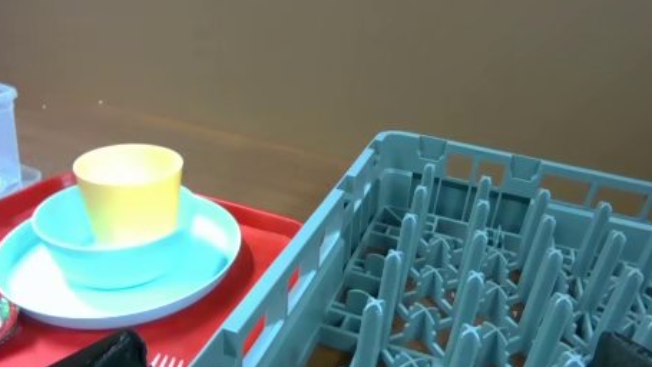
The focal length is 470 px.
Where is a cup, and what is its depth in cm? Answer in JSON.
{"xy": [129, 174], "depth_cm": 36.7}
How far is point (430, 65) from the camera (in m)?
0.569
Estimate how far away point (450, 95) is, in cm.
57.7
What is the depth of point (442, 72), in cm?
56.9
